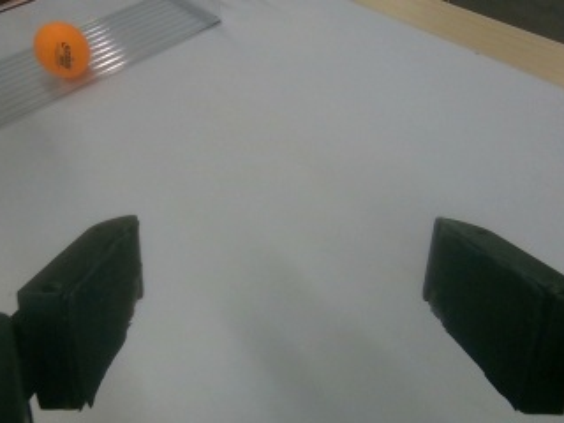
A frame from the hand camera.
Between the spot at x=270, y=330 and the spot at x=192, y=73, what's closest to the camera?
the spot at x=270, y=330
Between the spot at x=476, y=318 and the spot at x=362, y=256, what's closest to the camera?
the spot at x=476, y=318
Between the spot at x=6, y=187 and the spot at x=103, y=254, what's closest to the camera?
the spot at x=103, y=254
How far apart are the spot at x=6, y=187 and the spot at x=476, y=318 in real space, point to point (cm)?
26.9 cm
